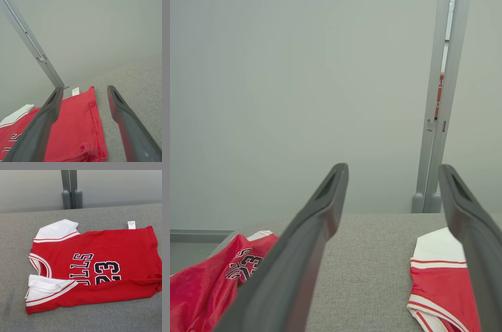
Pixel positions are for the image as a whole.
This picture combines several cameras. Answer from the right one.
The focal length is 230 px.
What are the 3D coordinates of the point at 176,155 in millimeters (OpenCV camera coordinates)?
(-505, -35, 832)

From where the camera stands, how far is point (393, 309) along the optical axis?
0.949ft

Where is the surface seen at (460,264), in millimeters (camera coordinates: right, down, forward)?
(193, 156, 323)

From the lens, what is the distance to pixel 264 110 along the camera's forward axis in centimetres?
71.7

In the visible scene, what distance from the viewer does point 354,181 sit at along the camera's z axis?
0.772 metres

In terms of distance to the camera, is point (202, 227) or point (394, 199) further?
point (202, 227)

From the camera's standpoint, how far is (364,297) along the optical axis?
0.311m

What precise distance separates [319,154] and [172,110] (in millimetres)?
449

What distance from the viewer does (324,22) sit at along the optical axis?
587mm

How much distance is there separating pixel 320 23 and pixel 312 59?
3.71 inches

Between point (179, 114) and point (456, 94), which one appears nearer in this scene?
point (456, 94)

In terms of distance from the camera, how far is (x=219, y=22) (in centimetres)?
63.3

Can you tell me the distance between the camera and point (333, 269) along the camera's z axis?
360 mm

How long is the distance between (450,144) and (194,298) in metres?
0.680

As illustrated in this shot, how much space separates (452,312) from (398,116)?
1.713 feet

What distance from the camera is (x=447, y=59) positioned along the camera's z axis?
22.25 inches

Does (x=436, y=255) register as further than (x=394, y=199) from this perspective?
No
